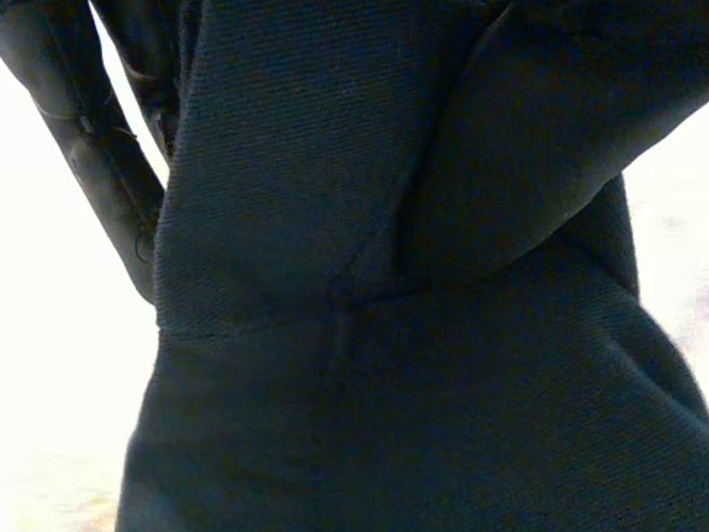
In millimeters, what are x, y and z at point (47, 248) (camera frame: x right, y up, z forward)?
(-322, 18, 583)

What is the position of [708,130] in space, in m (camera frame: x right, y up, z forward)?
(0.474, 0.181, 0.797)

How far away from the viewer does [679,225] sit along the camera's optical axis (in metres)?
0.72

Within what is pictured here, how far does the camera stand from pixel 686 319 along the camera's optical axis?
26.46 inches

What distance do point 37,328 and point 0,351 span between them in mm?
39

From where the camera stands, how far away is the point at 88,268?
582mm

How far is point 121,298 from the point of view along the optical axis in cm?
57.5

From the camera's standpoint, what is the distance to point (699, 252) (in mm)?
713

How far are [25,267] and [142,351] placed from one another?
0.15m

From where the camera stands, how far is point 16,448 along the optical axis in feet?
1.65

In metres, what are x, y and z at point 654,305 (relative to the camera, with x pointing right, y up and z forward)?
(0.344, -0.046, 0.673)

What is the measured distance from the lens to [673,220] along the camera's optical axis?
72.6 cm

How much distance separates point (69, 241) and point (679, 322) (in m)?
0.68

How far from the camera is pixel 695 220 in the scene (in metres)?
0.73

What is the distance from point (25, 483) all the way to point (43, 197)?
0.30 m

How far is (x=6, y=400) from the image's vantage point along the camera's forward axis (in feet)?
1.70
